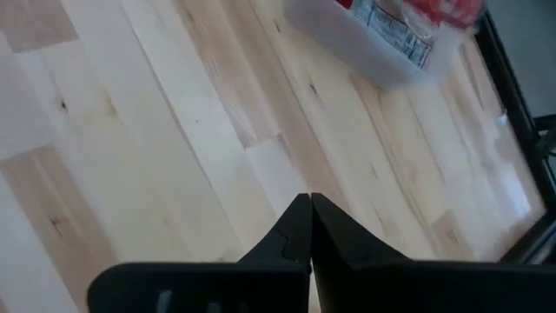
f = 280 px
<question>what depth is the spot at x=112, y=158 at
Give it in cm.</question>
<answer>The depth is 23.0 cm.</answer>
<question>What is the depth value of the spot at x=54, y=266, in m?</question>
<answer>0.207 m from the camera.</answer>
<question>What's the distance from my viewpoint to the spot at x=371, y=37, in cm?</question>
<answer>It's 27.5 cm away.</answer>
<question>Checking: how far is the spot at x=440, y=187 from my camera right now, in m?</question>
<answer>The spot at x=440, y=187 sits about 0.359 m away.</answer>
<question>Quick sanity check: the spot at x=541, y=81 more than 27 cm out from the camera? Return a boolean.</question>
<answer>True</answer>
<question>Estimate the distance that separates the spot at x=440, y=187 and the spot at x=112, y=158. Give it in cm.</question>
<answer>I'd say 36.8 cm.</answer>
